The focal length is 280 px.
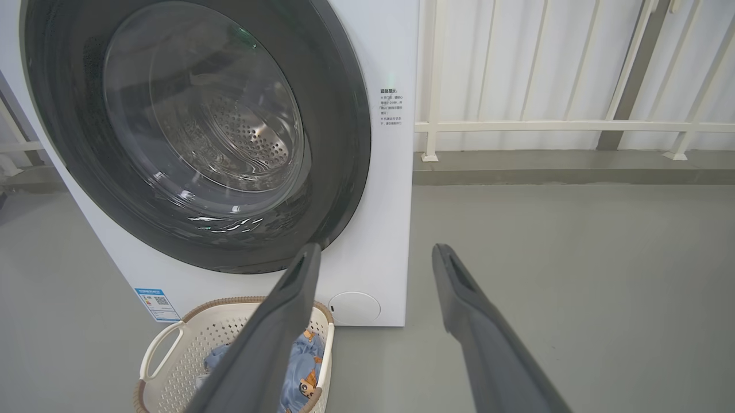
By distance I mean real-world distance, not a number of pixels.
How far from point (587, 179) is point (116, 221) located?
4.857 feet

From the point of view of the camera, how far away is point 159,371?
431 millimetres

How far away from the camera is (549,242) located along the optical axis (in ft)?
2.727

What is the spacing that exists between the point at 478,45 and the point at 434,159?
0.463 m

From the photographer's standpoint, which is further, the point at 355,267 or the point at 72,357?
the point at 72,357

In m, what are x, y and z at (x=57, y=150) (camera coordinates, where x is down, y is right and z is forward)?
(-0.079, -0.445, 0.388)

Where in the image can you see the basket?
(173,345)

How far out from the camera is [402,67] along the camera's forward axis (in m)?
0.341

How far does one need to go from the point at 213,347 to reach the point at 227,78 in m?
0.492

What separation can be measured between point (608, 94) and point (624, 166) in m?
0.299

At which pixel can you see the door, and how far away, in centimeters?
[339,132], 34.4 centimeters

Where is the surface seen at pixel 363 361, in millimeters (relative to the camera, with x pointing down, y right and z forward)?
(307, -6, 555)

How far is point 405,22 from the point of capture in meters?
0.316

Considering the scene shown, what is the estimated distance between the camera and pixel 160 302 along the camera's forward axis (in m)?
0.594

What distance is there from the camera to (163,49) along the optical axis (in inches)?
14.32

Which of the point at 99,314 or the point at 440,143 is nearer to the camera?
the point at 99,314

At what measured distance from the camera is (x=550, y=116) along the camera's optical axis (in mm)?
1175

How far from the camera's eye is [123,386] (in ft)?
1.718

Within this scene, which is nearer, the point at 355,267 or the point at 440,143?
the point at 355,267
